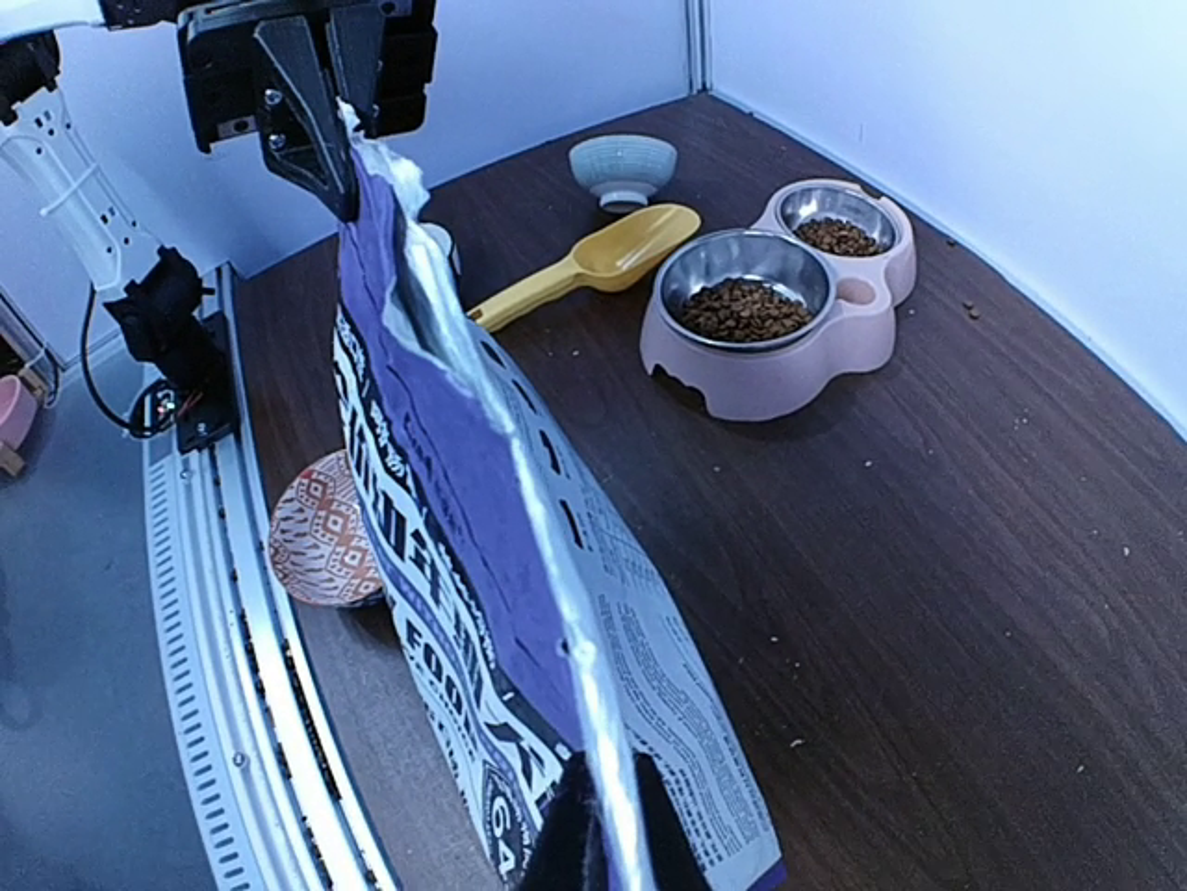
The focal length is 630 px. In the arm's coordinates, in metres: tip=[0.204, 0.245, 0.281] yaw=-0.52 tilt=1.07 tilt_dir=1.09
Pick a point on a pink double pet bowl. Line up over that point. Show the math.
Pink double pet bowl: pixel (748, 381)
Spot straight below the gripper: (613, 778)
Gap right in the picture ≈ 0.083 m
Gap up in the picture ≈ 0.292 m
Picture right, in the arm's axes = (cos(yaw), sin(yaw)) = (cos(-0.52), sin(-0.52)) = (0.868, -0.497)
Picture up, in the arm's axes = (-sin(yaw), cos(yaw)) = (0.497, 0.868)
Move = gap right × picture right + gap up × picture up = 0.083 × (0.868, -0.497) + 0.292 × (0.497, 0.868) = (0.217, 0.212) m
New position = tip + move = (0.204, 0.245) + (0.217, 0.212) = (0.421, 0.457) m
Length of the move = √(0.217² + 0.212²) = 0.303 m
Lined up to begin with (within 0.02 m)? 0.303 ≥ 0.02, so no
